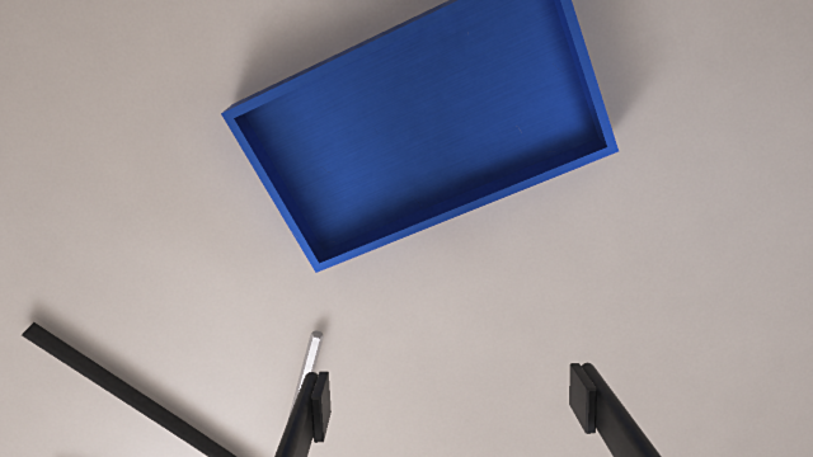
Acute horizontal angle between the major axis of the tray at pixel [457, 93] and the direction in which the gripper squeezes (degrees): 23
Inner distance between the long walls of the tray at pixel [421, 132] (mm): 49
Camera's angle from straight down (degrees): 25
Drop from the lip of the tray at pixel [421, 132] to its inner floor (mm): 9
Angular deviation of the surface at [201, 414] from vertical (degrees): 90
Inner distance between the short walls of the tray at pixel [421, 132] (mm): 89
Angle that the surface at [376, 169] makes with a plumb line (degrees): 90
